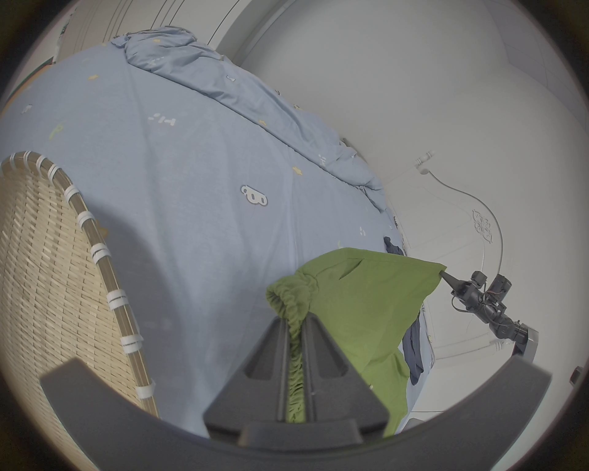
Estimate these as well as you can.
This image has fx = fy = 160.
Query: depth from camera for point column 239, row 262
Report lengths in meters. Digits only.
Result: 0.193
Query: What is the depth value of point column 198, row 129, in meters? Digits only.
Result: 0.235
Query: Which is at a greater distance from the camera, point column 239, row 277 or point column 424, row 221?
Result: point column 424, row 221
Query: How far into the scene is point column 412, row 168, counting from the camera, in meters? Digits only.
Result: 1.069
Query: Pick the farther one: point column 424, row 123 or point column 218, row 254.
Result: point column 424, row 123
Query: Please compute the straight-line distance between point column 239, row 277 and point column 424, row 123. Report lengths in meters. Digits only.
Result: 1.973
